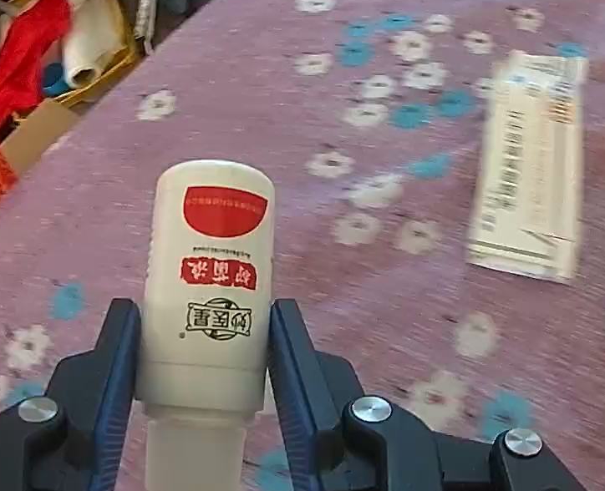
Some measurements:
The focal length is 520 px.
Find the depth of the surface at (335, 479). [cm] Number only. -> 7.6
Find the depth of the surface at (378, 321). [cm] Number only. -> 22.6
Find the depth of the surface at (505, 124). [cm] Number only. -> 24.3
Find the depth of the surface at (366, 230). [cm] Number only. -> 24.4
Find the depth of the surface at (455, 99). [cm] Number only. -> 28.0
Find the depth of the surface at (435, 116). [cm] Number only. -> 27.7
